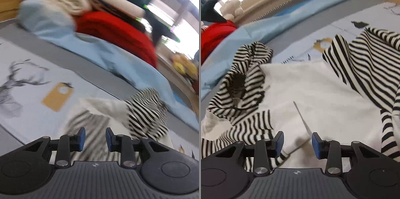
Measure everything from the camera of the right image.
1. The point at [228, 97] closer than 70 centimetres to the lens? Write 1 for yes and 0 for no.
1
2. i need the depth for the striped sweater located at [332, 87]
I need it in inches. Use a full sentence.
Seen from the camera, the striped sweater located at [332, 87] lies at a depth of 9 inches.
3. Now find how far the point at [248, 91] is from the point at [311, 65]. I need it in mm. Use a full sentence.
From the point at [311, 65] to the point at [248, 91] it is 181 millimetres.
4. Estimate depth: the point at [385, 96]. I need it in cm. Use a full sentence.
The point at [385, 96] lies at roughly 18 centimetres from the camera.
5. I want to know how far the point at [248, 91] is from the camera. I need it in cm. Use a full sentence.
The point at [248, 91] is at a depth of 32 centimetres.
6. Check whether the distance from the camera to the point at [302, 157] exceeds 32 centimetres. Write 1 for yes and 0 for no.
0
